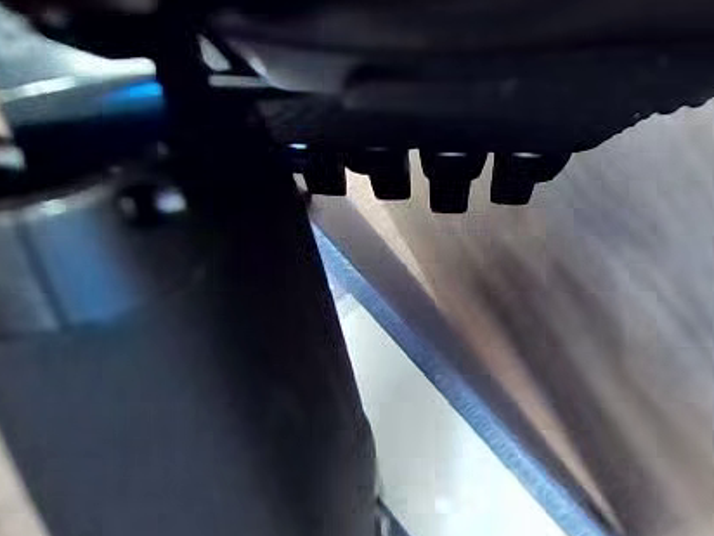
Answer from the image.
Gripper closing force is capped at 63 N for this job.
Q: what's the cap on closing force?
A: 63 N
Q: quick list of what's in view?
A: Black gripper parts, a blue-edged strip, a white surface, a blurry brownish background
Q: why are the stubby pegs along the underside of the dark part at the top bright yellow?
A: They're not yellow, they're black
Q: What is the distance between the camera and the point at (468, 516)? Roughly is fine.
A: Around 4 inches.
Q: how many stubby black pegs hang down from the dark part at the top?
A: Four
